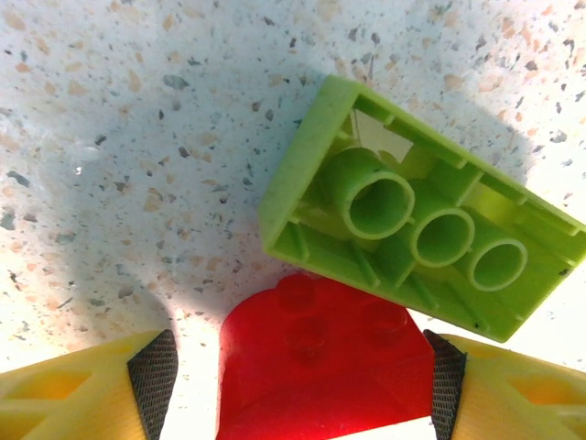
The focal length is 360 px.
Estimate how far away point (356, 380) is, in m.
0.071
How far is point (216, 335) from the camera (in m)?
0.098
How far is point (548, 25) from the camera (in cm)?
7.5
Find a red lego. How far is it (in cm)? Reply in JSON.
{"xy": [324, 359], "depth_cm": 7.3}
